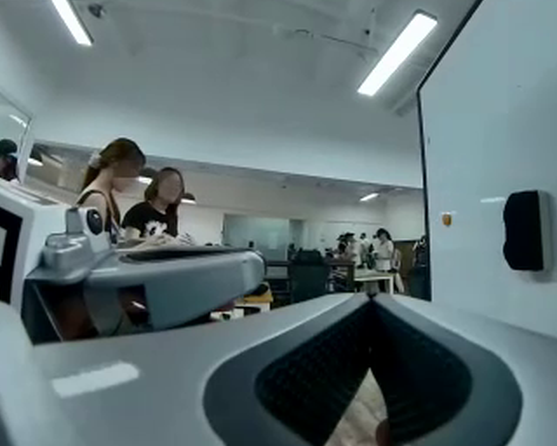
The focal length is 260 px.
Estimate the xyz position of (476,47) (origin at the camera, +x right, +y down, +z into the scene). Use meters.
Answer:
(0.391, -0.358, 0.355)

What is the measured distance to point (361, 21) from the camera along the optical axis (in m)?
2.254

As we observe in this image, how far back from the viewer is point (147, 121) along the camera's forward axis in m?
3.736

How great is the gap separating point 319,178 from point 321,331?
4042 millimetres

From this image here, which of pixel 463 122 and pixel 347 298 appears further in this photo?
pixel 463 122

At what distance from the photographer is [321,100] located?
3741mm

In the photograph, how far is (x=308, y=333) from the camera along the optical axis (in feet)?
0.277

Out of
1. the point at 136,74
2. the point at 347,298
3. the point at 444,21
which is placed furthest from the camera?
the point at 136,74

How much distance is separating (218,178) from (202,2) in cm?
392.9

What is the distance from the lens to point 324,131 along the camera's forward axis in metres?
3.853

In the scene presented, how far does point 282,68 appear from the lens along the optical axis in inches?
138.64

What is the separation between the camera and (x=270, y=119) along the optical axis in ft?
12.481

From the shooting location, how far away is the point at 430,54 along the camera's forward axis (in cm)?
244.1

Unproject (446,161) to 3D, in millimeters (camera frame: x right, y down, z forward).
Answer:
(395, -138, 525)

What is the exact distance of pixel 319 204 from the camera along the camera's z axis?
5425 mm

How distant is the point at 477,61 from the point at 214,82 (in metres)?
3.988

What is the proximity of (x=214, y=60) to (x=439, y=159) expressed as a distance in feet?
13.319

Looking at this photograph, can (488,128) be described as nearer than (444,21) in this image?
Yes

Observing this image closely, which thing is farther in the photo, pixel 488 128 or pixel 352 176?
pixel 352 176

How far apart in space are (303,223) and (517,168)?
17.421 ft

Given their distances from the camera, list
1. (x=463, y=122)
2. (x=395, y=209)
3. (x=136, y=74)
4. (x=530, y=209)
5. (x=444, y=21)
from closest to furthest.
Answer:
(x=530, y=209)
(x=463, y=122)
(x=444, y=21)
(x=136, y=74)
(x=395, y=209)

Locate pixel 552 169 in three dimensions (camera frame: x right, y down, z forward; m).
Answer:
(0.353, -0.052, 0.217)

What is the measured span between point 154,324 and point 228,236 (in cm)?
617.3
